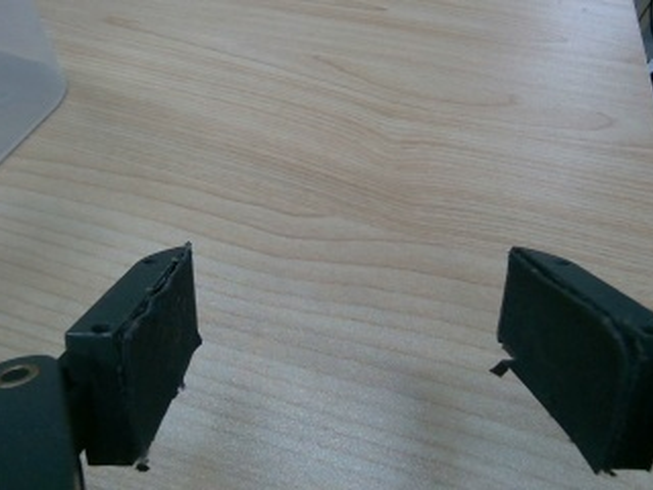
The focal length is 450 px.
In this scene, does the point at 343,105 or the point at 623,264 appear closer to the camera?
the point at 623,264

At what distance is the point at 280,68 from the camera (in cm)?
21.3

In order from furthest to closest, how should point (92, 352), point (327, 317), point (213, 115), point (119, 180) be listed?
point (213, 115)
point (119, 180)
point (327, 317)
point (92, 352)

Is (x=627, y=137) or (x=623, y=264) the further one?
(x=627, y=137)

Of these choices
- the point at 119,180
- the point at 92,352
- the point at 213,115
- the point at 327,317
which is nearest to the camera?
the point at 92,352

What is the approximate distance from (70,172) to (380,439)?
14.9cm

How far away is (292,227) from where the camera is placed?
15.9 cm

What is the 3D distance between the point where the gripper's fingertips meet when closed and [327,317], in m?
0.032

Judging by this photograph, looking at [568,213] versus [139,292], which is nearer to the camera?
[139,292]

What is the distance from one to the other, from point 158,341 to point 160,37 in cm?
20.4

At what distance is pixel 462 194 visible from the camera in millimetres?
172

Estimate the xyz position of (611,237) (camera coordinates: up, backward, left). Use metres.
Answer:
(0.003, -0.163, -0.103)

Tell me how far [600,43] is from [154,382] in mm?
271

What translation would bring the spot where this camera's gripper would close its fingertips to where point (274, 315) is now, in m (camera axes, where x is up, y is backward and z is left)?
(-0.016, -0.027, 0.021)

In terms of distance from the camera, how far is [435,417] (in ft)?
0.408

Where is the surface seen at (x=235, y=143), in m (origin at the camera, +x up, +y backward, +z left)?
(0.042, -0.182, 0.038)

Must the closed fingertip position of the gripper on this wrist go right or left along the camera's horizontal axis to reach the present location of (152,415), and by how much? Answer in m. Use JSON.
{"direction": "left", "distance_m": 0.032}

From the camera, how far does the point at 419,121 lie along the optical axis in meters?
0.195

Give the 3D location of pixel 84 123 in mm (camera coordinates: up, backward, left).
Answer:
(52, -185, 104)

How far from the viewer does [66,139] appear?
0.587 feet

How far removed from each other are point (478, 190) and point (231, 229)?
0.095m

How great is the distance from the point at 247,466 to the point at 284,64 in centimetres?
17.7

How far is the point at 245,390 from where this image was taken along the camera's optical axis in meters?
0.125

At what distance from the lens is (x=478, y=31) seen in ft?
0.784

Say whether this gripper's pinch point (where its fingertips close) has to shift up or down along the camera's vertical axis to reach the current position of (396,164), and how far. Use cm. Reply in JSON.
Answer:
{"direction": "up", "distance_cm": 3.9}

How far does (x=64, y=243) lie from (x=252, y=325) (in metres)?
0.074

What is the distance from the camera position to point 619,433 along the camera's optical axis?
0.069 meters
